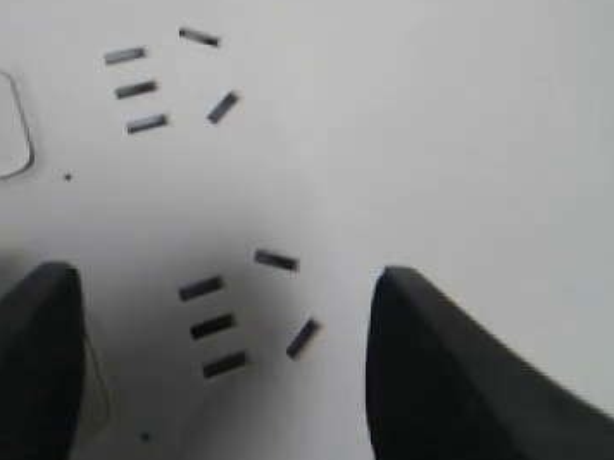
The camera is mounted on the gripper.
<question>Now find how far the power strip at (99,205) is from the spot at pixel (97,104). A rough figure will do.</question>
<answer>approximately 2 cm</answer>
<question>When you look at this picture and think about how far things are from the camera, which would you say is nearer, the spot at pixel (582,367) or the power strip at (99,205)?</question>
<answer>the power strip at (99,205)</answer>
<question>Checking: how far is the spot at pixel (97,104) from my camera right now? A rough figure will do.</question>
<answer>approximately 14 cm</answer>
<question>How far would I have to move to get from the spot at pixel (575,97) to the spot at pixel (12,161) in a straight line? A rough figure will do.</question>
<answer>approximately 14 cm</answer>
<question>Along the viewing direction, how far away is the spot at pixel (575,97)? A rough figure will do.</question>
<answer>approximately 22 cm</answer>
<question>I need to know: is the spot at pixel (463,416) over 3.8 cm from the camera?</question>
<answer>yes</answer>
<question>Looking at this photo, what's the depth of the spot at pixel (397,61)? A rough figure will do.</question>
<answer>approximately 20 cm</answer>
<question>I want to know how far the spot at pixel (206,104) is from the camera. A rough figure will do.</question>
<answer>approximately 15 cm</answer>
